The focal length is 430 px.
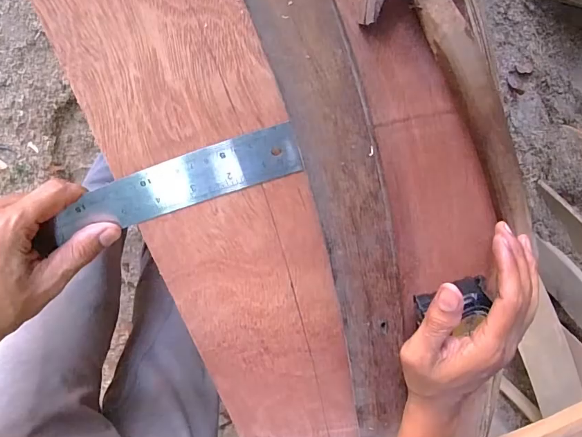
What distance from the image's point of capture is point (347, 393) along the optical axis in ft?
1.228

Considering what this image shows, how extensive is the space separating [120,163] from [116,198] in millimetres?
25

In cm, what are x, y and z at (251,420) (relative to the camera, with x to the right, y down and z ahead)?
(-3.2, 19.2, 37.5)

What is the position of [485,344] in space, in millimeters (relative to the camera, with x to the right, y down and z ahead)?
(143, 79, 272)

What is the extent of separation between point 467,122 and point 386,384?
0.227 metres

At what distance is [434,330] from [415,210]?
0.086 metres

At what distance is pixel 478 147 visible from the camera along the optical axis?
284mm

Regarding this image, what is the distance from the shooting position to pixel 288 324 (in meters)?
0.333

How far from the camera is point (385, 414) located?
14.58 inches

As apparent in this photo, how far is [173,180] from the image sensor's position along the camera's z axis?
0.270 metres

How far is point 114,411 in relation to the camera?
51.8 cm

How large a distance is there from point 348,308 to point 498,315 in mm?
117

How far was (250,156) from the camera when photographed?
0.890 ft

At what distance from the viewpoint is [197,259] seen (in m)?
0.298

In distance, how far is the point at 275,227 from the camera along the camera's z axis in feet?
0.978

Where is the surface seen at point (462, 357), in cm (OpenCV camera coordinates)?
(12.9, 9.1, 28.0)
